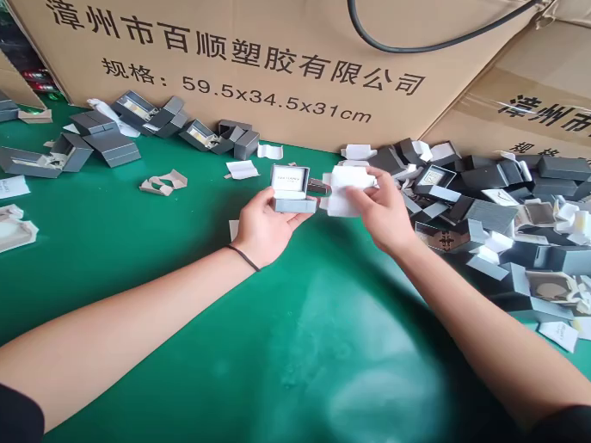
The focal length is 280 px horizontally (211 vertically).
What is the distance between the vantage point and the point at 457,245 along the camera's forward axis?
383 mm

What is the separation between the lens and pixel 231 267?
289mm

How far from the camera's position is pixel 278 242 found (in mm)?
334

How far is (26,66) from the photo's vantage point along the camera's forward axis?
15.91 inches

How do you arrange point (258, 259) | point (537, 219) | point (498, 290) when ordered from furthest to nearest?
1. point (537, 219)
2. point (498, 290)
3. point (258, 259)

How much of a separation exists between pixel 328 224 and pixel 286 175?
108mm

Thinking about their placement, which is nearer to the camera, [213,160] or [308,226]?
[308,226]

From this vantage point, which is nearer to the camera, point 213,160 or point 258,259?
point 258,259

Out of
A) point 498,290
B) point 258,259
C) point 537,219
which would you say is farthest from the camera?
point 537,219

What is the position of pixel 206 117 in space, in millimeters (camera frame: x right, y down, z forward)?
(-145, -224, 423)

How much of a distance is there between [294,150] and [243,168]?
0.107 metres

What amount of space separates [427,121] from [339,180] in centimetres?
22.1

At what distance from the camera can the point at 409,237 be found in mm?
301

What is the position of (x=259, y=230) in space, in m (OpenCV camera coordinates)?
(-0.039, 0.012, 0.297)

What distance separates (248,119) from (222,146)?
0.071 meters

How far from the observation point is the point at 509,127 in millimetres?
392

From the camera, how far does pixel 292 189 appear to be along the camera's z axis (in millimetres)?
341

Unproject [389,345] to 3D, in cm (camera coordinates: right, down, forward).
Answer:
(9.9, 17.2, 31.7)

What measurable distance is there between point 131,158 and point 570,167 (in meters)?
0.626

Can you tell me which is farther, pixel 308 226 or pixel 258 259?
pixel 308 226

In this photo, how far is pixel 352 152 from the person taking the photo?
45.7 cm

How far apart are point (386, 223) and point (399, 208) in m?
0.029

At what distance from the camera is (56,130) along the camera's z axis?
1.306 ft
